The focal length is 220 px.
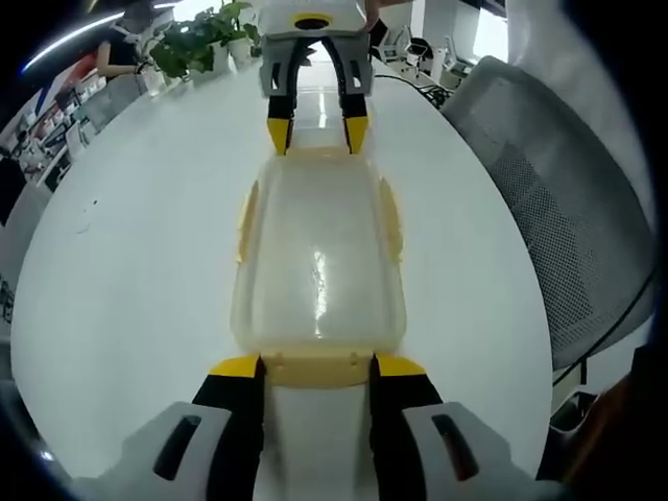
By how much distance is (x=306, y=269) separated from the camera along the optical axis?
142 mm

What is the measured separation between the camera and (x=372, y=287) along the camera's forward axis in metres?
0.14

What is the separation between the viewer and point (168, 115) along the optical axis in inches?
13.19

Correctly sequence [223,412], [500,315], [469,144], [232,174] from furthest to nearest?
[469,144]
[232,174]
[500,315]
[223,412]

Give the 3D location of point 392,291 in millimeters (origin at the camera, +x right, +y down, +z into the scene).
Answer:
(42, 25, 139)

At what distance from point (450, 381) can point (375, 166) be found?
0.663ft

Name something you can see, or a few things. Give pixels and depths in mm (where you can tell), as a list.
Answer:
- grey mesh chair [553,198]
- white table [136,271]
- clear plastic food container [318,266]
- yellow end latch [316,367]: 108 mm

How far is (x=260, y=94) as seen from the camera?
1.066ft

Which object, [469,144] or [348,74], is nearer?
[348,74]

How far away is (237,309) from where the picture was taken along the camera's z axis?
5.28 inches

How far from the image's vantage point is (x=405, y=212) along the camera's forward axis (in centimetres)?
18.1

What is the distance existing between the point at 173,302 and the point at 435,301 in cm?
19.9

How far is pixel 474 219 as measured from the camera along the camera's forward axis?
18.1cm

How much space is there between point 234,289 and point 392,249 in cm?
11.6

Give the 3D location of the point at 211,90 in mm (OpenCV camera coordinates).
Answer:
(-296, -412, 385)

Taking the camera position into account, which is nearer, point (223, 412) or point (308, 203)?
point (223, 412)

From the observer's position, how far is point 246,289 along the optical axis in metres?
0.14

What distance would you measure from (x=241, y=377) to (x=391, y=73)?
0.67 metres
